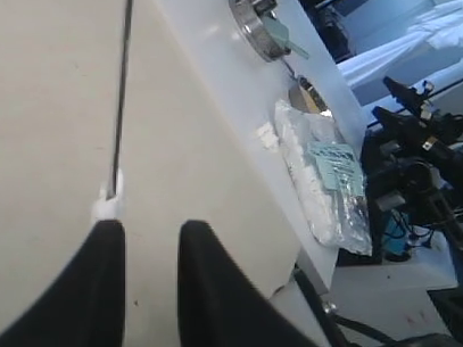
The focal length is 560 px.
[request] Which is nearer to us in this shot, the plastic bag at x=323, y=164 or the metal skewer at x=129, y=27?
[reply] metal skewer
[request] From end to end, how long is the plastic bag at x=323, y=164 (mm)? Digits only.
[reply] 272
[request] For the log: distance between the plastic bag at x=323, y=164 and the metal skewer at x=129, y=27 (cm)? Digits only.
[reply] 48.0
